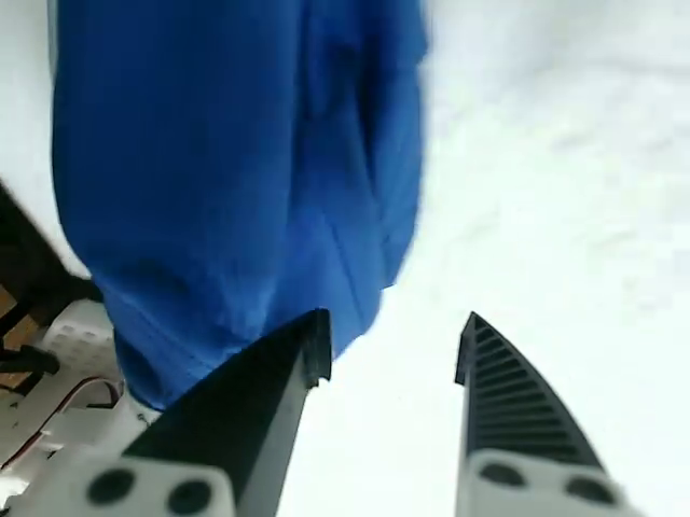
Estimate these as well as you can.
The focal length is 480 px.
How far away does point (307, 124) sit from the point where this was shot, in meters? about 0.145m
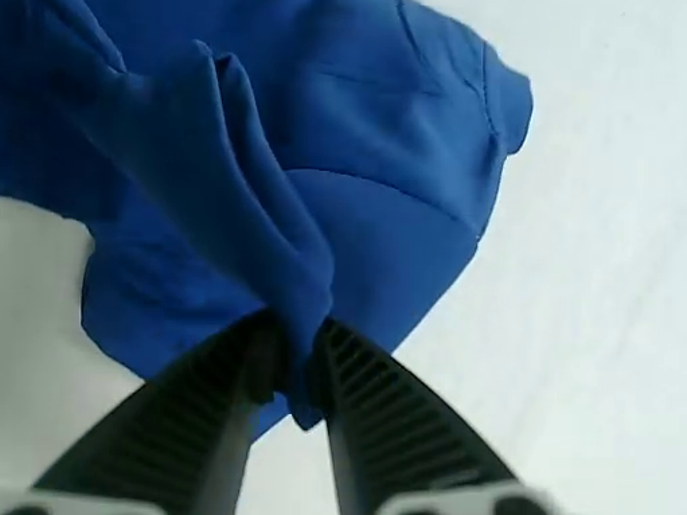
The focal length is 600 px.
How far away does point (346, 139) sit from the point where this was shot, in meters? about 0.236m
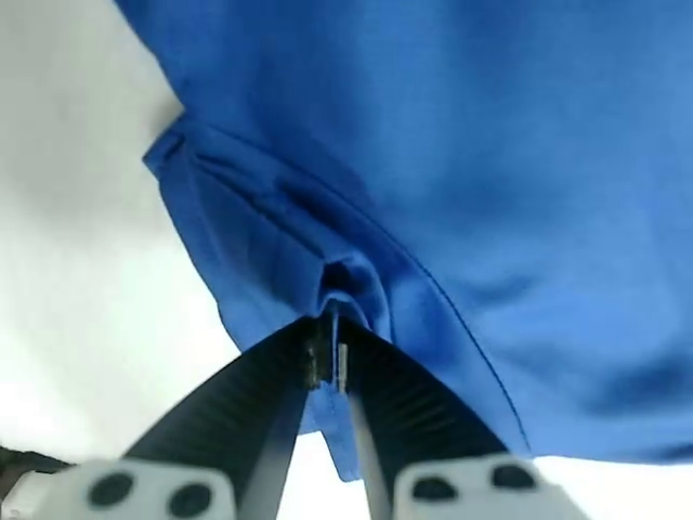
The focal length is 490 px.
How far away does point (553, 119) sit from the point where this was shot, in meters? about 0.105m
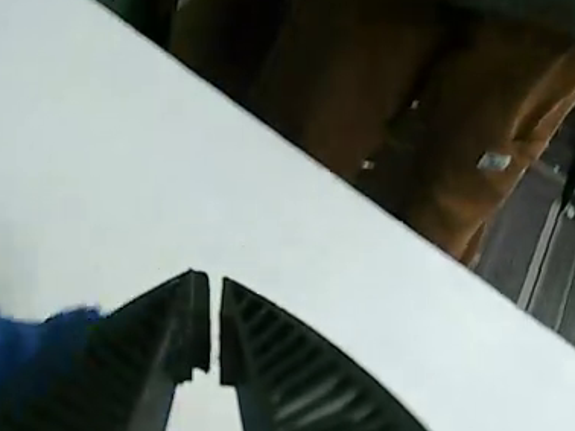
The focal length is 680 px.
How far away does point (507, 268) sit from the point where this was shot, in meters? about 1.866m
